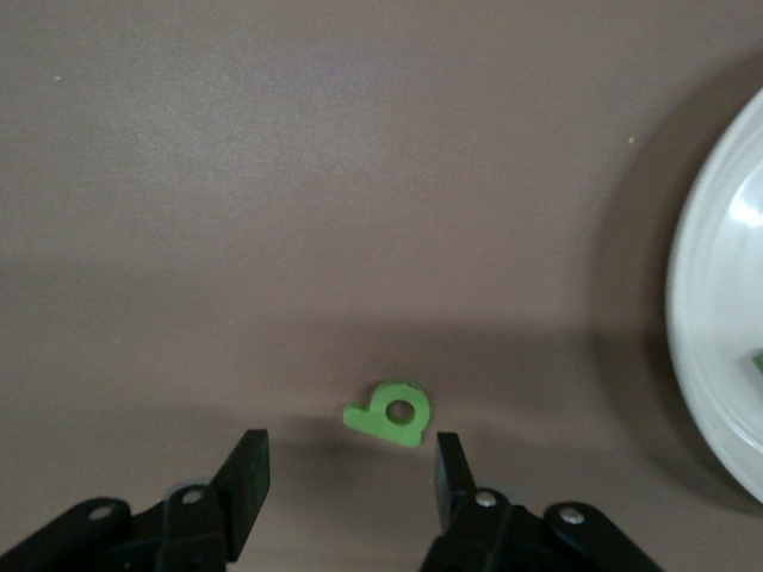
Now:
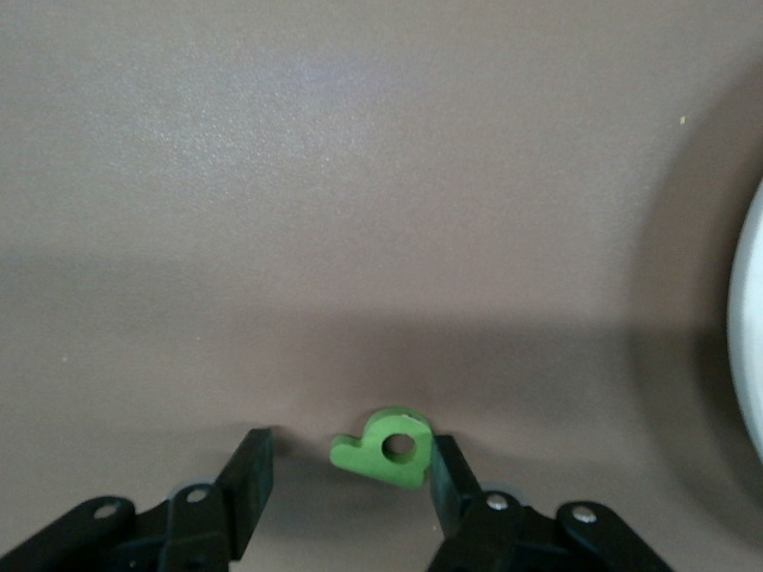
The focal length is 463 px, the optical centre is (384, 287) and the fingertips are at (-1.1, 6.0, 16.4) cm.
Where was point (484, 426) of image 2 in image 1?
[474, 410]
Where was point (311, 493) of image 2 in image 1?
[322, 456]
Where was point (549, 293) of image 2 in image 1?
[523, 285]
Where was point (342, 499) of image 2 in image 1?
[352, 456]
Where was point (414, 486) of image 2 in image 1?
[413, 444]
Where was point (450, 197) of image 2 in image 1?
[440, 202]
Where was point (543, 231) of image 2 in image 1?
[518, 232]
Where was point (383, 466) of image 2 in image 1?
[386, 427]
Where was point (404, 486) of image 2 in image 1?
[404, 444]
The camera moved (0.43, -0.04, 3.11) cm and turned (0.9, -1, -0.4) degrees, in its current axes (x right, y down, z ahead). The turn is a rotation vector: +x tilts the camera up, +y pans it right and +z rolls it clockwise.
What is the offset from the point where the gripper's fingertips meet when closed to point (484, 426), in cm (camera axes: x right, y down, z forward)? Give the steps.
Same point in image 1: (474, 410)
Lens distortion: small
Without the rotation = (474, 410) rotated by (-0.9, 1, 0.4) degrees = (482, 419)
Shift in y = 419 - 426 = -7 px, too small to triangulate
Depth by eye ≈ 15.8 cm
Right of the camera = (x - centre x) * depth / focal length = (484 - 384) * 15.8 / 463 = 3.4 cm
Down from the camera = (y - centre y) * depth / focal length = (426 - 287) * 15.8 / 463 = 4.7 cm
From the fingertips = (right, down, depth) - fingertips = (3.4, 4.7, 15.8) - (-1.1, 6.0, 16.4) = (4.5, -1.3, -0.6) cm
Would the fingertips close on that exact spot? maybe
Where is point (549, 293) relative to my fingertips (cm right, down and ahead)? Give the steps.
Same point in image 1: (523, 285)
Lens distortion: small
Without the rotation = (523, 285) rotated by (-0.9, 1, 0.4) degrees = (532, 293)
Shift in x = 532 - 549 = -17 px
Pixels from centre = 532 - 384 = 148 px
Depth = (focal length * move right - pixels from centre * move ahead) / shift = (463 * 0.43 - 148 * 3.11) / (-17) = (199.09 - 460.28) / (-17) = -261.19 / (-17) = 15.4 cm
Right of the camera = (x - centre x) * depth / focal length = (549 - 384) * 15.4 / 463 = 5.5 cm
Down from the camera = (y - centre y) * depth / focal length = (293 - 287) * 15.4 / 463 = 0.2 cm
From the fingertips = (right, down, depth) - fingertips = (5.5, 0.2, 15.4) - (-1.1, 6.0, 16.4) = (6.6, -5.8, -1.0) cm
Would the fingertips close on that exact spot? no
